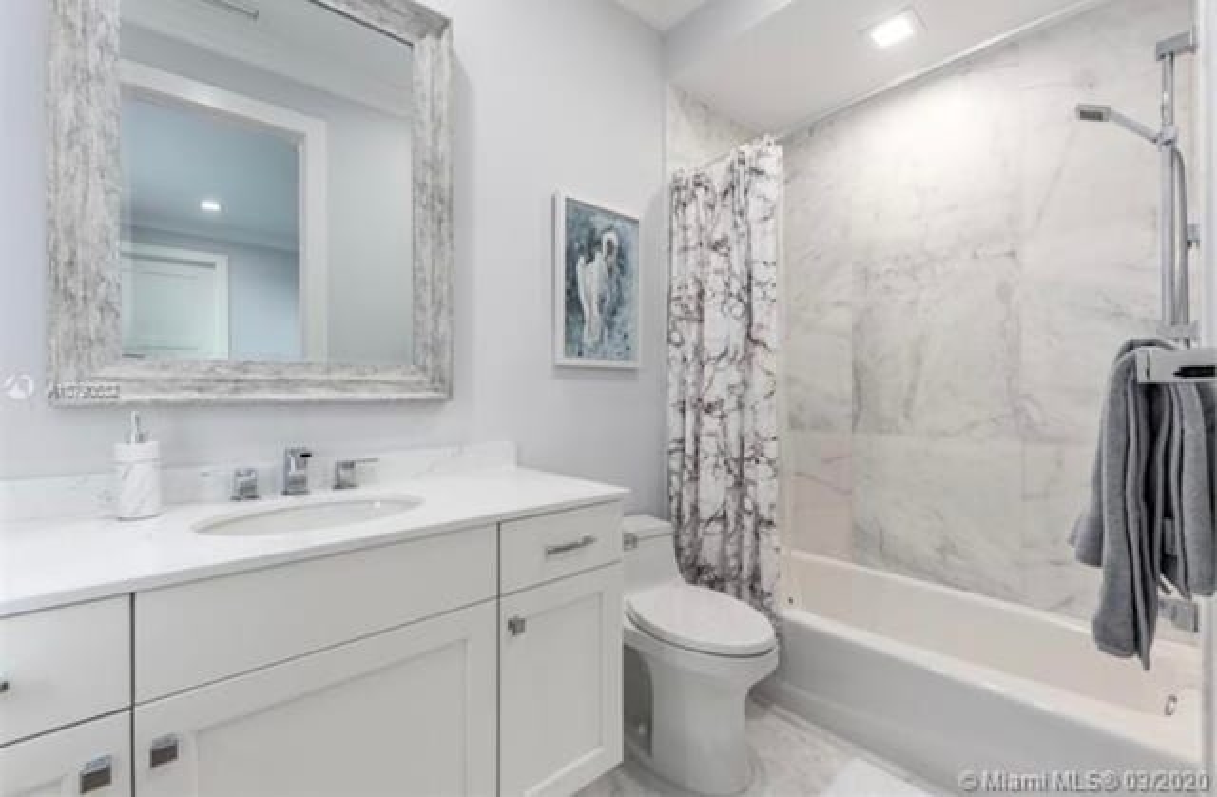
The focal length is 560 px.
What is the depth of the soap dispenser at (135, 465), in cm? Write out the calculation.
Opposite edges: (138, 411), (137, 520)
Physical size: about 20.2 cm
Size in the image = sqrt((138 - 137)^2 + (520 - 411)^2) = 109 px
Depth = focal length * physical size / size in the image = 560 * 20.2 / 109 = 103.8 cm
